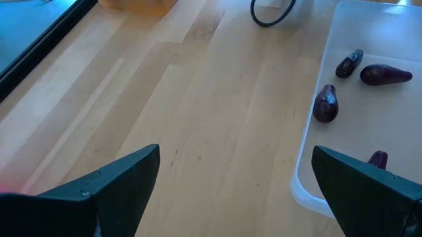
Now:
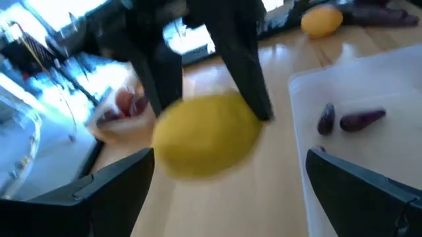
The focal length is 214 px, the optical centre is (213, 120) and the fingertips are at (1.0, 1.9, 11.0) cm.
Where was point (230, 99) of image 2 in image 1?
out of view
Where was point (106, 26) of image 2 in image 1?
out of view
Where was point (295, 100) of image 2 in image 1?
[334, 28]
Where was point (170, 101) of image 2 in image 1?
out of view
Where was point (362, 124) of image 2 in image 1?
[384, 80]
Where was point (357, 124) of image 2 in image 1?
[379, 77]
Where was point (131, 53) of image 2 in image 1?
out of view
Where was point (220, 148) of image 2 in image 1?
out of view
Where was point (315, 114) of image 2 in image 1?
[341, 55]
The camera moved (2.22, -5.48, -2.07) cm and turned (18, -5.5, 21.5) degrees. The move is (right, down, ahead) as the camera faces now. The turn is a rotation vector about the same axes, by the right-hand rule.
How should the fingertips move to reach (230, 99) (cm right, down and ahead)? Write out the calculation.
Same point in image 1: out of view, so can't triangulate
Depth ≈ 11.3 cm
Right of the camera = (x - centre x) × depth / focal length = (230 - 213) × 11.3 / 214 = 0.9 cm
Down from the camera = (y - centre y) × depth / focal length = (99 - 120) × 11.3 / 214 = -1.1 cm
From the fingertips = (right, down, depth) - fingertips = (0.9, -1.1, 11.3) - (1.0, 1.9, 11.0) = (-0.1, -3.0, 0.3) cm
Between the fingers? no
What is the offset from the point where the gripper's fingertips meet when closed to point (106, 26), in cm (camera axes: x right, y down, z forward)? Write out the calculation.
Same point in image 1: out of view, so can't triangulate
Depth ≈ 14.4 cm
Right of the camera ≈ -7.2 cm
Down from the camera ≈ -6.5 cm
From the fingertips = (right, down, depth) - fingertips = (-7.2, -6.5, 14.4) - (1.0, 1.9, 11.0) = (-8.2, -8.4, 3.4) cm
Between the fingers? no
